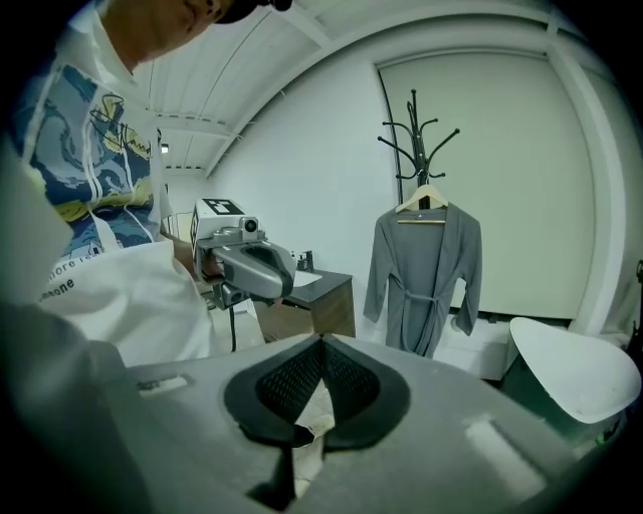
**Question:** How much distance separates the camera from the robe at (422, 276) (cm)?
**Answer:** 59.1 cm

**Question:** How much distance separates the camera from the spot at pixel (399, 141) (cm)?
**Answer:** 87.1 cm

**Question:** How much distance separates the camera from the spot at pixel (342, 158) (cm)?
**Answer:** 108.0 cm

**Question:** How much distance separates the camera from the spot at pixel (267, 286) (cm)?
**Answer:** 14.2 cm

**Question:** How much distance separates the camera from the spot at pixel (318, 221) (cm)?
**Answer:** 129.0 cm

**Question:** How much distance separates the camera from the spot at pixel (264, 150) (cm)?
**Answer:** 167.5 cm

